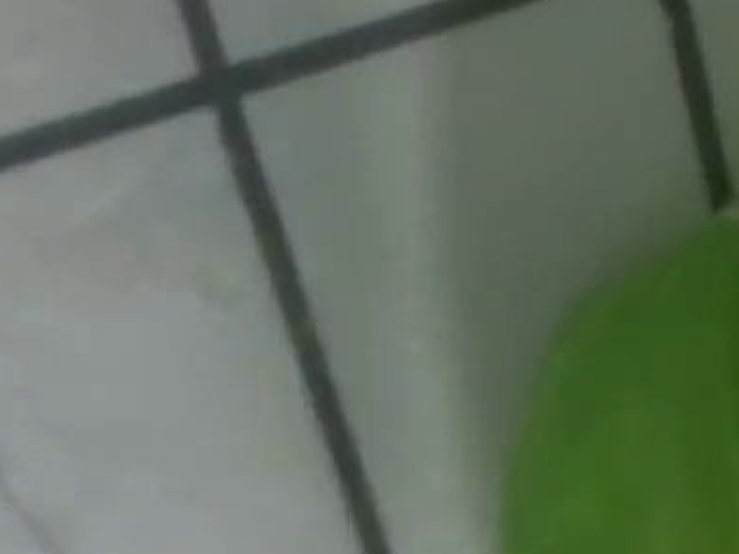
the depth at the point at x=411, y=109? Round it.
about 0.14 m

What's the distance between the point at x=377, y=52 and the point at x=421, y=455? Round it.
about 0.03 m

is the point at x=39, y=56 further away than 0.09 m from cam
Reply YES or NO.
YES

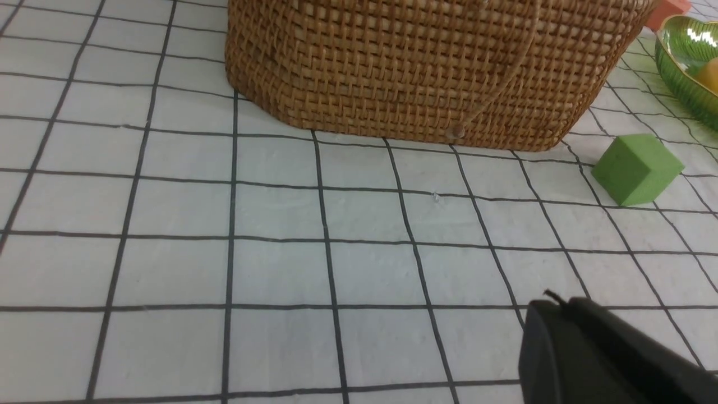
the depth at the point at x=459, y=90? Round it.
about 0.30 m

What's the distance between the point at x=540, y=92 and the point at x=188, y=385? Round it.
about 0.26 m

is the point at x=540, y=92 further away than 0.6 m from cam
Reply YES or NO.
NO

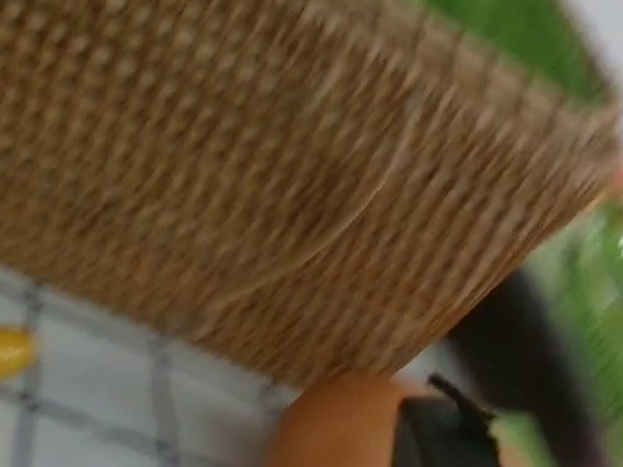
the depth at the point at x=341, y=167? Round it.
about 0.33 m

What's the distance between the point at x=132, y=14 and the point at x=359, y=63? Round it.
about 0.06 m

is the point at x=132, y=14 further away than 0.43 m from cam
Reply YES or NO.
NO

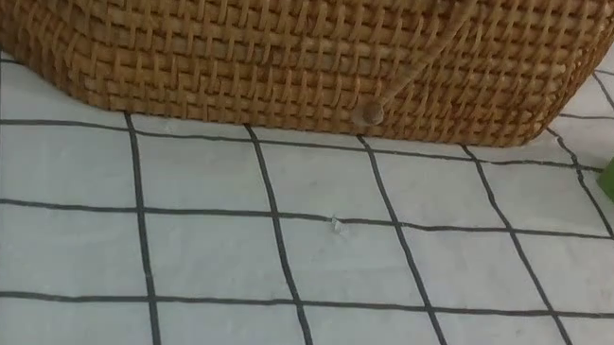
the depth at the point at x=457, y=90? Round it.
about 0.34 m

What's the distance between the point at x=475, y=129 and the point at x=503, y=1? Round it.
about 0.06 m

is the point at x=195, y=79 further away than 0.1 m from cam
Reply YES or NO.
YES

